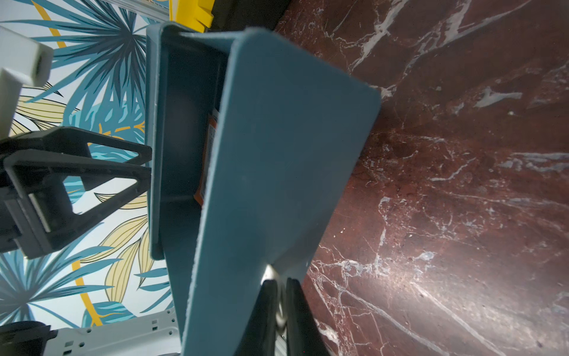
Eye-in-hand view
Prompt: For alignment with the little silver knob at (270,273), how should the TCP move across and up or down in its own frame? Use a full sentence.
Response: To line the gripper up with the little silver knob at (270,273), it should move 5 mm left and 3 mm up.

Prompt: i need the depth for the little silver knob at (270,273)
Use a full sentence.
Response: The depth of the little silver knob at (270,273) is 99 mm.

